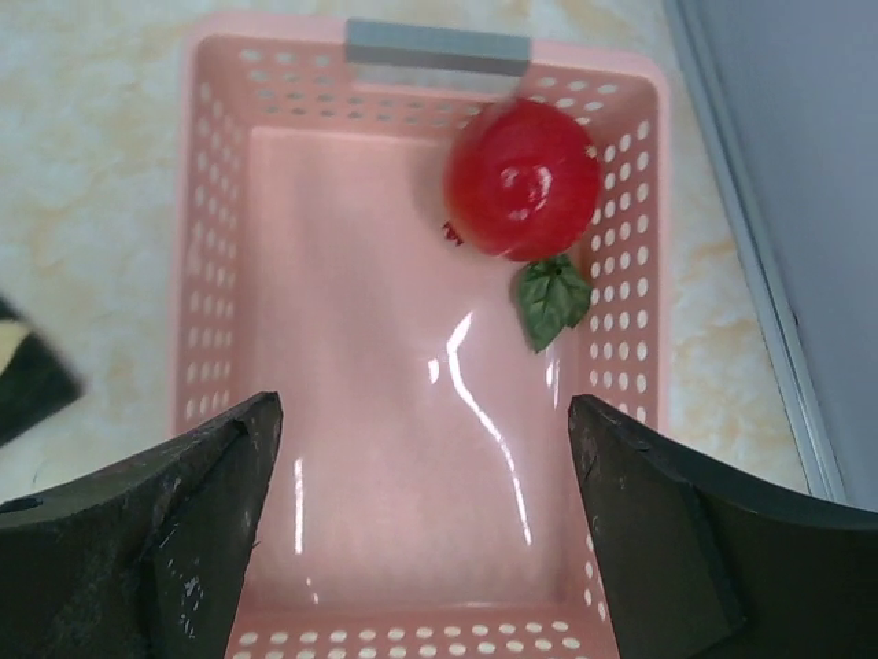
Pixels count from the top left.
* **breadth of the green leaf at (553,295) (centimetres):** 4.0
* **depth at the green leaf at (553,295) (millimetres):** 309
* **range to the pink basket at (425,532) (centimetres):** 29.9
